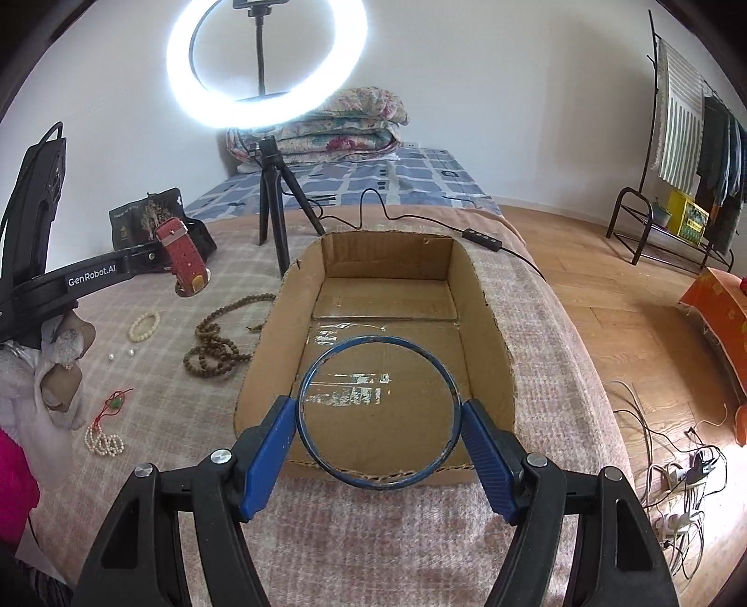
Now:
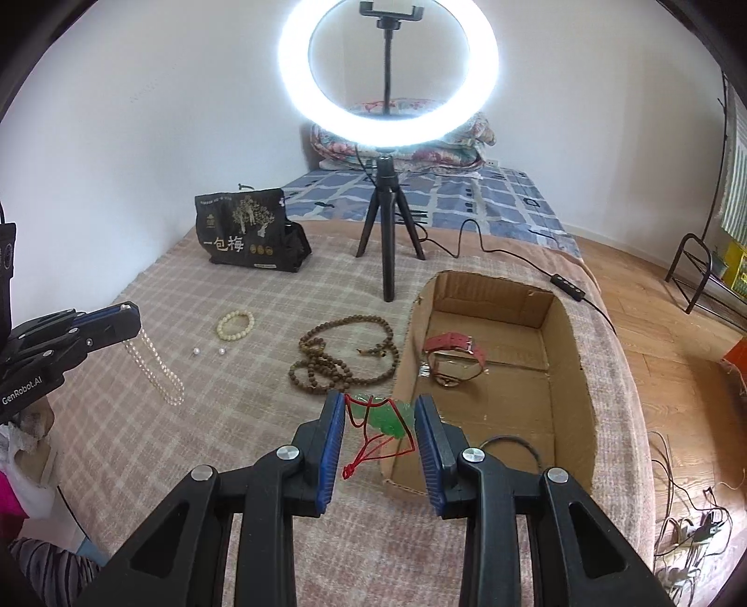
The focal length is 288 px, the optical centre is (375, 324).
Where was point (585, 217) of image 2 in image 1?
[514, 186]
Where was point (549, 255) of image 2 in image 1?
[463, 214]
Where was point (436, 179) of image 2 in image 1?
[351, 166]
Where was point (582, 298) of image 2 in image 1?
[500, 247]
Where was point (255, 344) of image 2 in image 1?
[159, 340]
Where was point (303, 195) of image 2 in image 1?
[219, 200]
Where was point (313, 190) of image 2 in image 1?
[230, 193]
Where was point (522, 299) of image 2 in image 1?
[418, 250]
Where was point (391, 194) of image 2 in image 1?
[276, 172]
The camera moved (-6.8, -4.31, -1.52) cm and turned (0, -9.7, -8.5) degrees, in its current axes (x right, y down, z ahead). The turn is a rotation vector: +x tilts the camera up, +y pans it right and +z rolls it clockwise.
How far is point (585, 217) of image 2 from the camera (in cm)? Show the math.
Same point in image 1: (514, 186)
Lens distortion: too large to triangulate
Depth ≈ 129.1 cm
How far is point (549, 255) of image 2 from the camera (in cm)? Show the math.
Same point in image 1: (463, 214)
Lens distortion: too large to triangulate
Depth ≈ 51.2 cm
